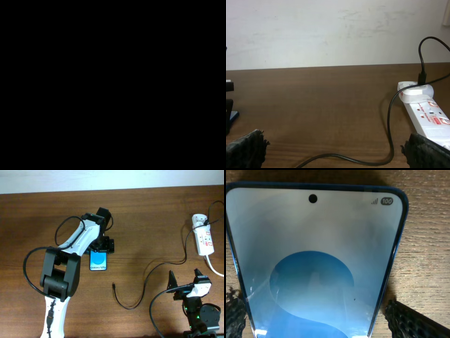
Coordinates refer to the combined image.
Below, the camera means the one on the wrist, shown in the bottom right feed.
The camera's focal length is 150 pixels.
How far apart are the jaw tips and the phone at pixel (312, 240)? 1.9in
